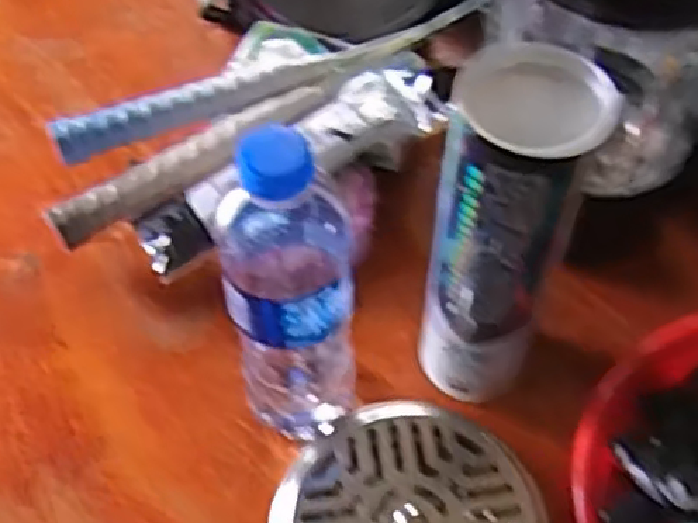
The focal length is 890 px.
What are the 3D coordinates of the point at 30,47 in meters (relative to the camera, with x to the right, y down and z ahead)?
(-0.263, -0.177, 0.727)

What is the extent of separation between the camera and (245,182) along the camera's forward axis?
1.197ft

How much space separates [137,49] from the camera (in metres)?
0.734

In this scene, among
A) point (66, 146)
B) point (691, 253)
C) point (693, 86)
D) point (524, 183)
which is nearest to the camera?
point (524, 183)

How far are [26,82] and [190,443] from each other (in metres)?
0.340

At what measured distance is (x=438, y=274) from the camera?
477 mm

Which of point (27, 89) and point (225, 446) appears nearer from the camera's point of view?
point (225, 446)

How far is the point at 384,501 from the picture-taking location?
47.8 cm

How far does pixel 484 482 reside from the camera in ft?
1.582

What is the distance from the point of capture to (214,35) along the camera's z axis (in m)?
0.743

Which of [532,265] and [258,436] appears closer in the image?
[532,265]

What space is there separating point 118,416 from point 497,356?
23.2cm

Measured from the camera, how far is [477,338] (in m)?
0.495

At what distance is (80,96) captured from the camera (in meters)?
0.692

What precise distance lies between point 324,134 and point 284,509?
24.7 centimetres

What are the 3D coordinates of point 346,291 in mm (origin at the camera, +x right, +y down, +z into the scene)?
(-1, 14, 425)

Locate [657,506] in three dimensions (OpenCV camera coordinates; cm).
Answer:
(16.7, 13.3, 48.9)

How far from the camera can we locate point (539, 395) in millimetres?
558

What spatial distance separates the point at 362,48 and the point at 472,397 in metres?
0.272

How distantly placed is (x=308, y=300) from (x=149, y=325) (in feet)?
0.666

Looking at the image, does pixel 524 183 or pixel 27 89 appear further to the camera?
pixel 27 89

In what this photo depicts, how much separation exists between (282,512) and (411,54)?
353 mm

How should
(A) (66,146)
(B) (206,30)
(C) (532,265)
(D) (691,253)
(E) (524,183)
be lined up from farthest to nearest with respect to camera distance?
(B) (206,30) → (D) (691,253) → (A) (66,146) → (C) (532,265) → (E) (524,183)
